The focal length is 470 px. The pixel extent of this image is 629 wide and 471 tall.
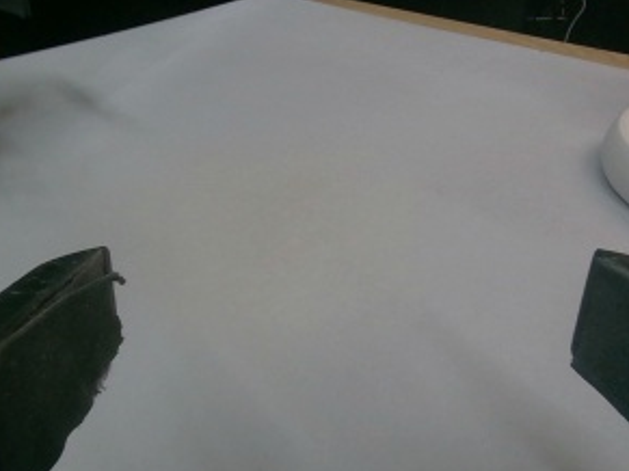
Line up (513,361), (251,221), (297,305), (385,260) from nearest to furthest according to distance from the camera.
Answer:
(513,361), (297,305), (385,260), (251,221)

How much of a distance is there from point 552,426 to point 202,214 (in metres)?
0.188

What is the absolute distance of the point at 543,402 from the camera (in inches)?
6.42

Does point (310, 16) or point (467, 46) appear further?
point (310, 16)

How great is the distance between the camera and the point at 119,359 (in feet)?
0.601

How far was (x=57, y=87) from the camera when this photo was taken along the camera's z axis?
1.372ft

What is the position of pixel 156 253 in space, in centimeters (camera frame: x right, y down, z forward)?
(-7.9, 0.9, 23.3)

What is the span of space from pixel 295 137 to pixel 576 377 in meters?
0.221

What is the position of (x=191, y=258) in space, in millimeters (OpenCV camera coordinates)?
(-61, 11, 229)

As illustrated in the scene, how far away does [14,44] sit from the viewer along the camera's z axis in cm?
56.3

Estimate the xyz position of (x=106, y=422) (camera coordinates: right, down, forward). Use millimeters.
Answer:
(-74, 67, 163)

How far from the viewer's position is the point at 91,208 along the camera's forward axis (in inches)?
10.48

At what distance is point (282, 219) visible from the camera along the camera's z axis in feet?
0.824

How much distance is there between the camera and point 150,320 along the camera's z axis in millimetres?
199

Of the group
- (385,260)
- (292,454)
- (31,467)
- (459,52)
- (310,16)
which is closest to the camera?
(31,467)

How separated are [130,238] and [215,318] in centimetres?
7.8

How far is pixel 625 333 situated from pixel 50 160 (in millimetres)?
335

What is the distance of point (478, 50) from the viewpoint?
1.437ft

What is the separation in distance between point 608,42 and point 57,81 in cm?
173.7

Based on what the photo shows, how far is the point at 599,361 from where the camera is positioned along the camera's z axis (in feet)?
0.273

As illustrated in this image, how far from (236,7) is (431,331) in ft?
1.830

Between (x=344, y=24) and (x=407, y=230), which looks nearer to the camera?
(x=407, y=230)

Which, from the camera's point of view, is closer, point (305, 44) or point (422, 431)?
point (422, 431)
